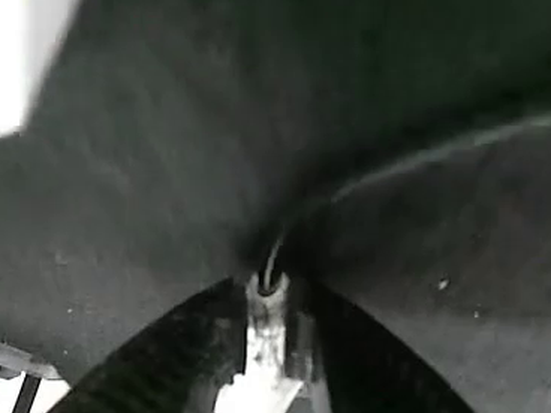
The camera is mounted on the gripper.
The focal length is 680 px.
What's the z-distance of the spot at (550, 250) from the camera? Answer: 94 mm
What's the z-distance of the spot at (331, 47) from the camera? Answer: 67 mm
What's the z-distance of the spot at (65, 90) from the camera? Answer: 84 mm
